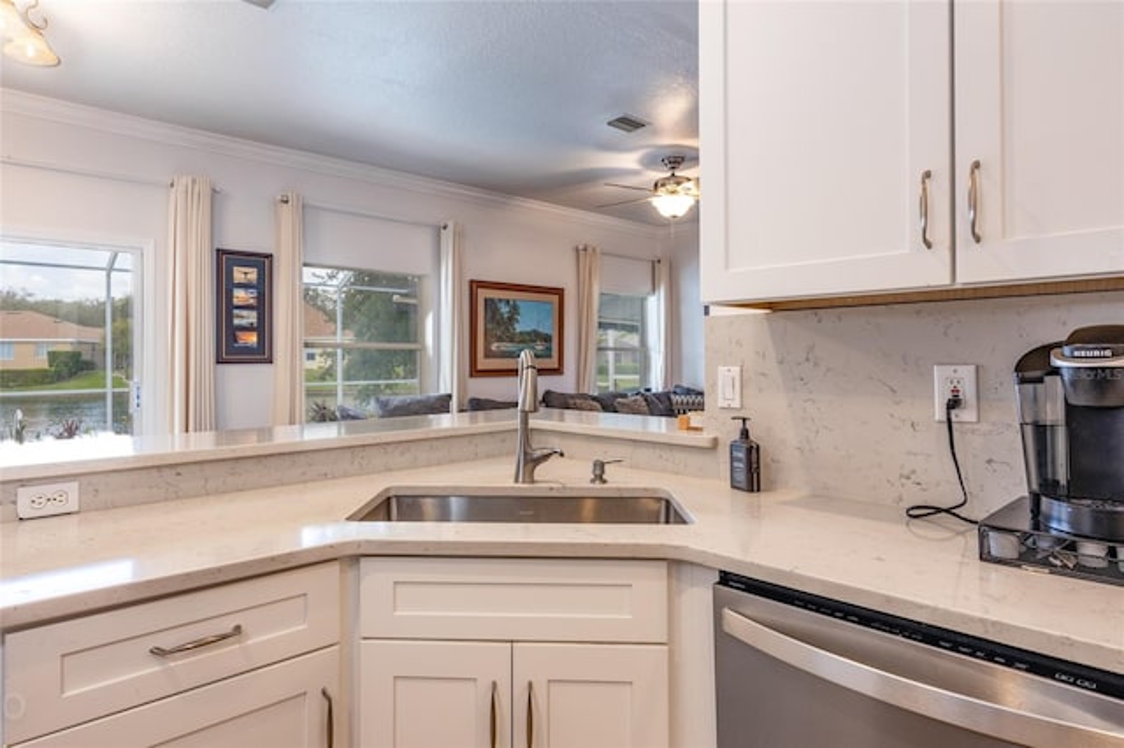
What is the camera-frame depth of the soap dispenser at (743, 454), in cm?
163.0
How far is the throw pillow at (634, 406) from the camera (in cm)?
498.8
